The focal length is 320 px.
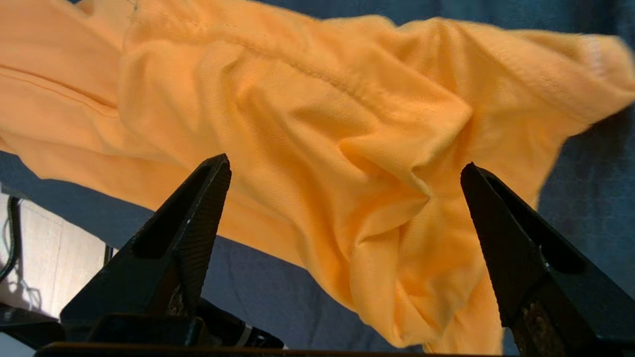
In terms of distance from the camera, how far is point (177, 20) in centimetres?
16.0

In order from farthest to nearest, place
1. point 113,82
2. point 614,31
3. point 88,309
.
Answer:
point 113,82 → point 614,31 → point 88,309

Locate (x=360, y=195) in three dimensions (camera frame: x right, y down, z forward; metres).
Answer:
(0.017, 0.007, 0.137)

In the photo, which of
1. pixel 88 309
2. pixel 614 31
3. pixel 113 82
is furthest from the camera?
pixel 113 82

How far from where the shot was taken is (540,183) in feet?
0.457

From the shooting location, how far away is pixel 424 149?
12.3 cm

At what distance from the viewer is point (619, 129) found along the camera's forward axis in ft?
0.411

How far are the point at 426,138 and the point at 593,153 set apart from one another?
71mm

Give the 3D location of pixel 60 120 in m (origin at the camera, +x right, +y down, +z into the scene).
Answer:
(-0.162, -0.036, 0.198)

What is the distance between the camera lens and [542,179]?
139 mm

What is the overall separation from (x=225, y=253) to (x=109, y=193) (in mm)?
89

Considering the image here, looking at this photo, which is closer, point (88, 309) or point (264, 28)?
point (88, 309)

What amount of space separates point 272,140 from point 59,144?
0.159 meters

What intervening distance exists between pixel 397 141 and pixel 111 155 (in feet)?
0.585

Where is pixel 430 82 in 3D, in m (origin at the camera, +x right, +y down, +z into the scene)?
(0.046, -0.040, 0.133)

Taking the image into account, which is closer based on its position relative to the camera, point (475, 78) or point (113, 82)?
point (475, 78)

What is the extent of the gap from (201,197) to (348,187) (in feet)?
0.211

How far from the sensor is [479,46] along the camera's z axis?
0.131 metres

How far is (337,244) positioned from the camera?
0.490 ft

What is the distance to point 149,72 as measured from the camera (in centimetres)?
16.1

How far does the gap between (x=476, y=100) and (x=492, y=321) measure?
0.096 meters

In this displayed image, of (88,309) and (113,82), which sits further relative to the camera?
(113,82)

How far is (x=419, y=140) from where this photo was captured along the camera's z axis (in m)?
0.126
